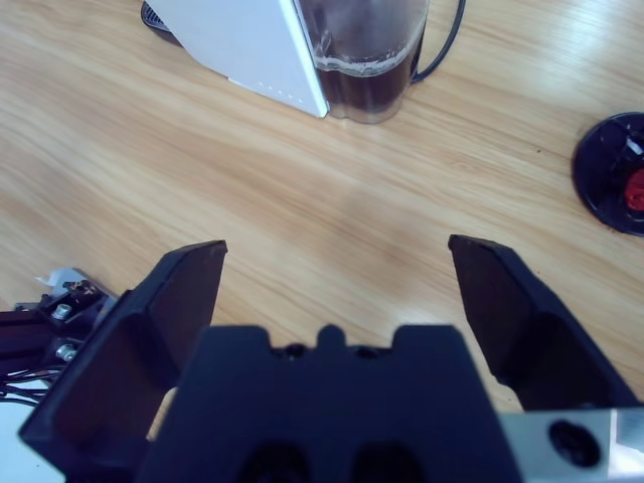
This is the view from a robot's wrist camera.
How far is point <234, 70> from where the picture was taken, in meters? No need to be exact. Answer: 0.30 m
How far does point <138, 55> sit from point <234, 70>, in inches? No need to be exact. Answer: 6 in
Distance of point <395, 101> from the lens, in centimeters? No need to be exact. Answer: 28 cm
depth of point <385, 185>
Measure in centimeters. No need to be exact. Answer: 29 cm
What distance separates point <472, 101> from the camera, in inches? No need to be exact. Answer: 11 in
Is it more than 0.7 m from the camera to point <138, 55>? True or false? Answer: false
